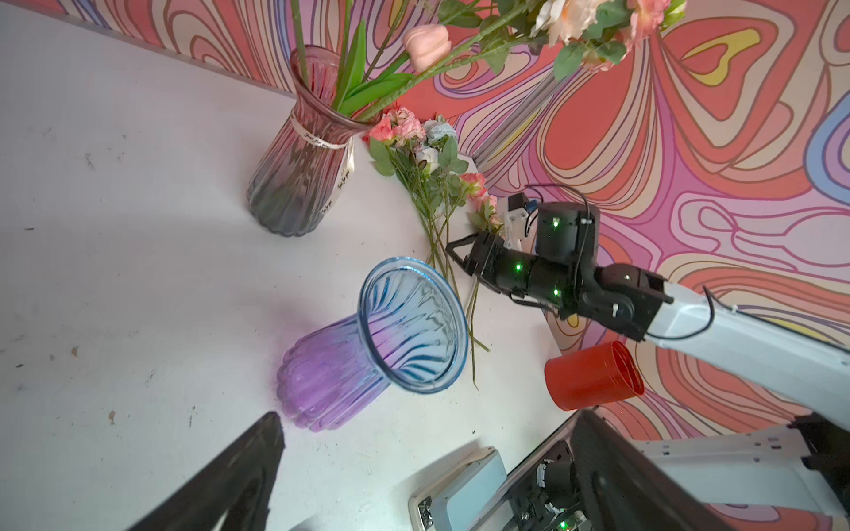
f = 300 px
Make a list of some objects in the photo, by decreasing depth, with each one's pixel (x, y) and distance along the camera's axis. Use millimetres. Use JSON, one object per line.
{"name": "artificial flower bouquet", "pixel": [423, 156], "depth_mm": 669}
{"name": "red plastic cup", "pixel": [607, 372], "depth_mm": 564}
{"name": "pink gray glass vase", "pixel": [290, 190], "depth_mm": 364}
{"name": "artificial flower bouquet", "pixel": [595, 35], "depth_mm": 308}
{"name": "pink artificial tulip", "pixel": [426, 45], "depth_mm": 274}
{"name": "blue purple glass vase", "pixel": [407, 329], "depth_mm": 269}

